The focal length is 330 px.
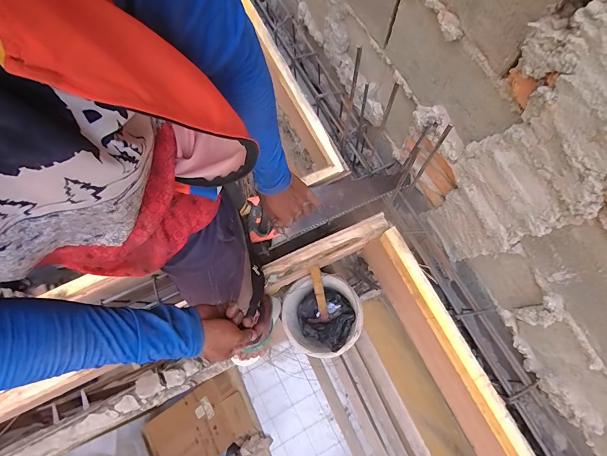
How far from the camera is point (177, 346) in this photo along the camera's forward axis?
432mm

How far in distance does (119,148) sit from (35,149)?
5.9 cm

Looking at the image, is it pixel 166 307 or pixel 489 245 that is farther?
pixel 489 245

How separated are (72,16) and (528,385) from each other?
935 millimetres

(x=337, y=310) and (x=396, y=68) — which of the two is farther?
(x=337, y=310)

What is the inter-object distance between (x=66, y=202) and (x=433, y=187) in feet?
2.46

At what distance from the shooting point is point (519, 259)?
641mm

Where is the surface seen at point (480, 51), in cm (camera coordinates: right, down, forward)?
(27.1, -27.0, 50.8)

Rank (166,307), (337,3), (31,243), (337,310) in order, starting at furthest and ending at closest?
(337,310) → (337,3) → (166,307) → (31,243)

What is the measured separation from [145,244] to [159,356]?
16.0 cm

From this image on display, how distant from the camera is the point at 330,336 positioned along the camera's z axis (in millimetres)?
1037

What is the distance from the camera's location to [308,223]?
2.702 ft

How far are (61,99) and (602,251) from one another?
2.111 feet

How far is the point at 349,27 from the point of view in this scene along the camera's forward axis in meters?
0.82

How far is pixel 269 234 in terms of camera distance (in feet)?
2.68

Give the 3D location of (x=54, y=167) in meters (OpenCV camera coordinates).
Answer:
(-0.147, -0.036, 0.196)

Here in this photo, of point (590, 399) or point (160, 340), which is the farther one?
point (590, 399)

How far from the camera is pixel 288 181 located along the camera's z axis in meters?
0.61

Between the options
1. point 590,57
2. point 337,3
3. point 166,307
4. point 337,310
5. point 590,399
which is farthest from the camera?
point 337,310

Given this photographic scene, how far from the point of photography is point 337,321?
41.13 inches

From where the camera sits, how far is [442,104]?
2.110 ft

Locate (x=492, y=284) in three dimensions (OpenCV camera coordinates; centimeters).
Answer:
(44.3, 13.2, 77.4)

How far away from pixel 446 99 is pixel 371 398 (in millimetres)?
971
